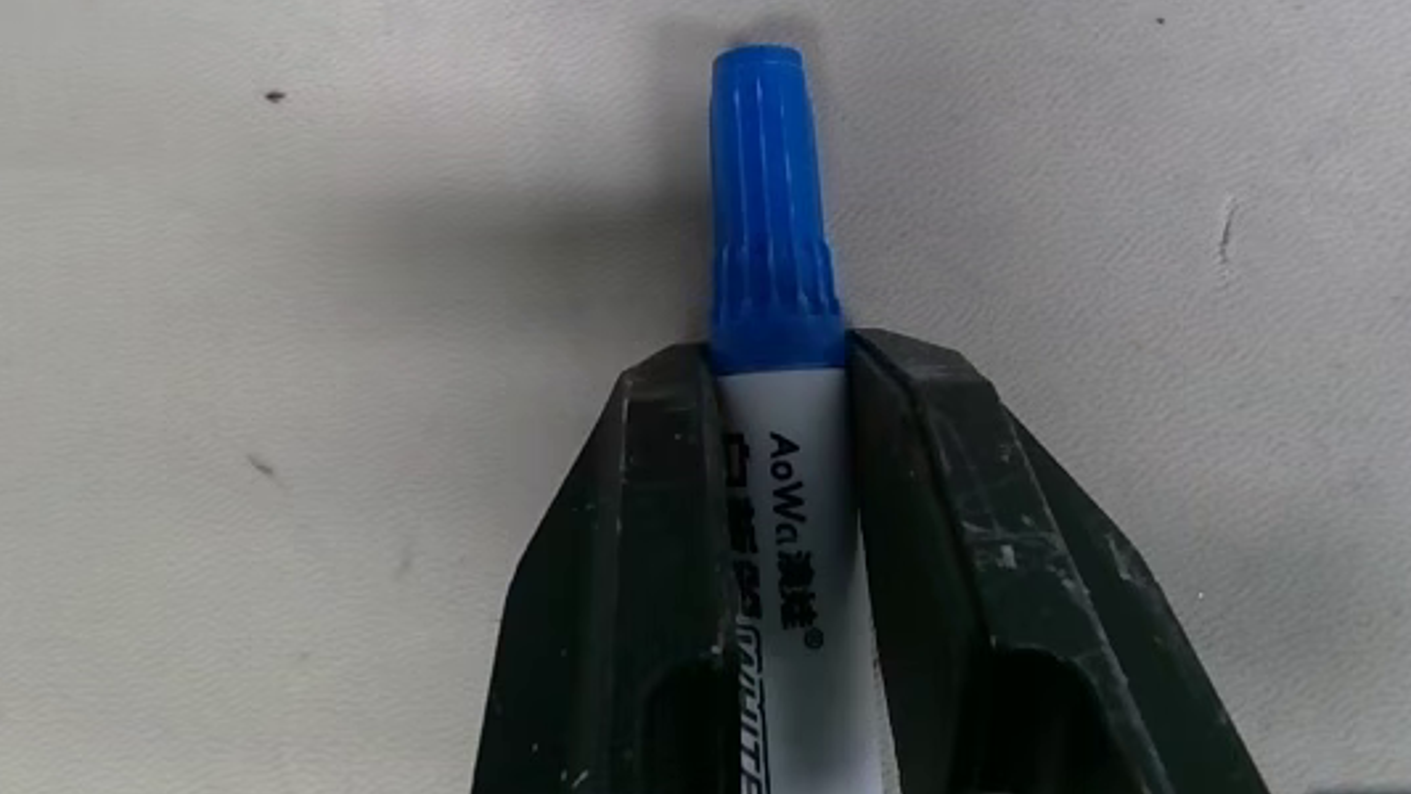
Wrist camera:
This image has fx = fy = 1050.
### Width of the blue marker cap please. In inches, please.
0.4

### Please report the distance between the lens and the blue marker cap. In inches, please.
3.8

